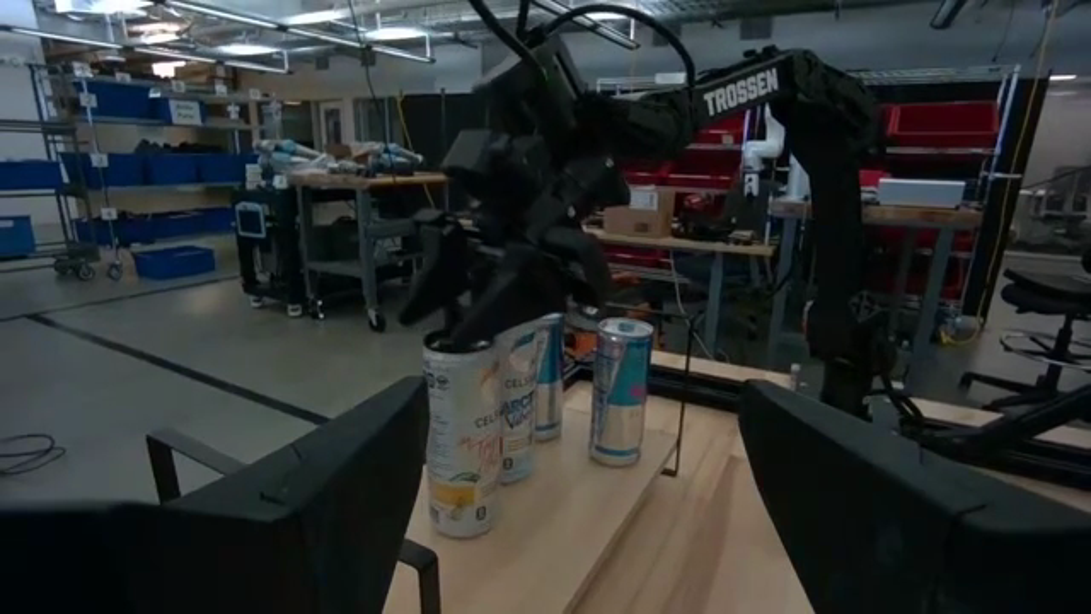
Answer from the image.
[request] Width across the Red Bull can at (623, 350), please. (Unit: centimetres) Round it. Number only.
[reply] 5
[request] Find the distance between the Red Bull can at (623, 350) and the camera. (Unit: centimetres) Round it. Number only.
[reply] 50
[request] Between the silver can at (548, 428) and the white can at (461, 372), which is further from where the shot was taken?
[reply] silver can
